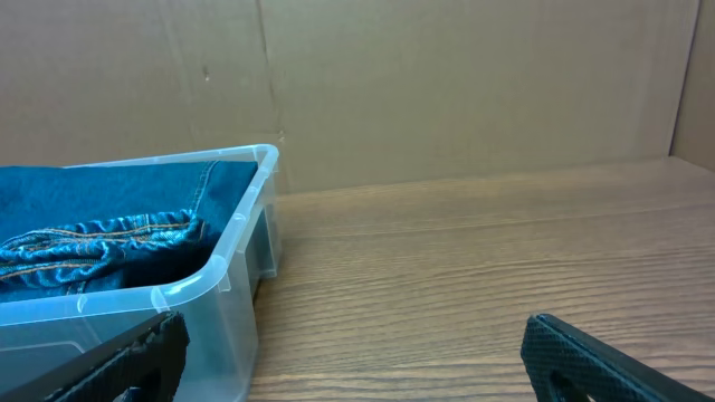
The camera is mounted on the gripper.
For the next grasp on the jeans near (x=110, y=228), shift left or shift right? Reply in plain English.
To center on the jeans near (x=110, y=228), the arm must translate left.
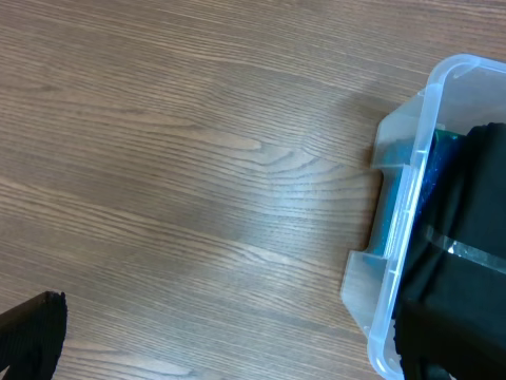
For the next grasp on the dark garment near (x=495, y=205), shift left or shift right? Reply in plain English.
To center on the dark garment near (x=495, y=205), the arm must translate right.
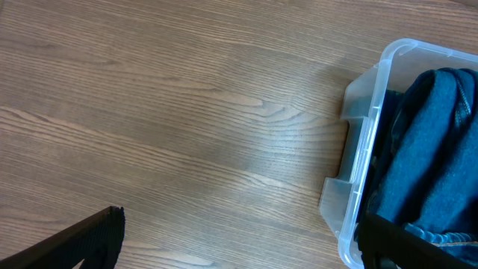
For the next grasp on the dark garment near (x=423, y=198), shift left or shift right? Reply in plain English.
To center on the dark garment near (x=423, y=198), the arm must translate right.
